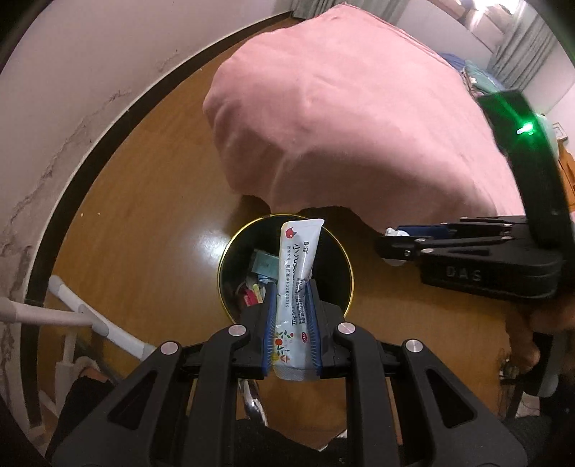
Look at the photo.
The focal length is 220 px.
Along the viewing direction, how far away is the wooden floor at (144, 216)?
approx. 565 mm
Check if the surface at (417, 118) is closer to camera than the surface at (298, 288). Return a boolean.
false
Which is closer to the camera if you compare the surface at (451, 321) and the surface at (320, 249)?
the surface at (320, 249)
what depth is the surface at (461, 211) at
approx. 332 mm
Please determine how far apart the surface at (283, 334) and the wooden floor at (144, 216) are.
approx. 640 mm
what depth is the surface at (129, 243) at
approx. 527 mm
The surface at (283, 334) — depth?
approx. 104 mm
